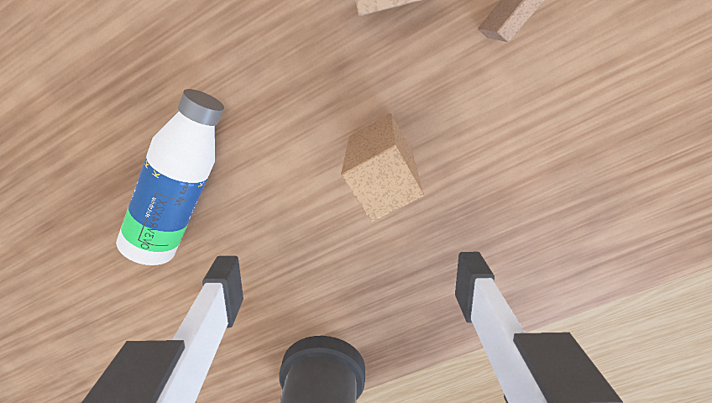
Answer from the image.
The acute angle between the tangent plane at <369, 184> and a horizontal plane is 0 degrees.
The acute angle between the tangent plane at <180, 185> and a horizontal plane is 32 degrees.
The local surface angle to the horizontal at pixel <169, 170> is 3 degrees.
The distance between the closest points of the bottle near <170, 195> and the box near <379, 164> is 9.6 cm.
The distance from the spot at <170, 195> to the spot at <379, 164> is 16.9 cm.
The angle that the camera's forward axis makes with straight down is 25 degrees.
